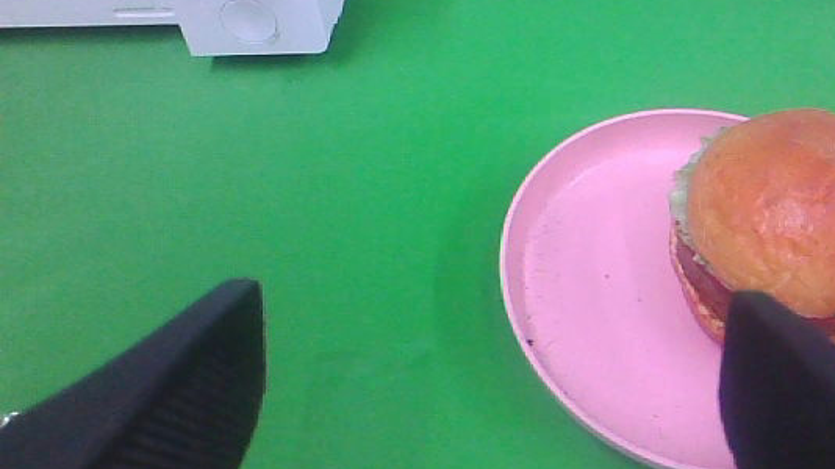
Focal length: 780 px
The axial distance from the jaws to the pink plate near [602, 307] is 9.1 inches.
To center on the burger near [806, 216], the arm must translate right.
Along the tool axis, the burger near [806, 216] sits beyond the tool tip by 6.8 inches.
For the fingers to line up with the pink plate near [602, 307], the hand should shift 2.2 inches to the right.
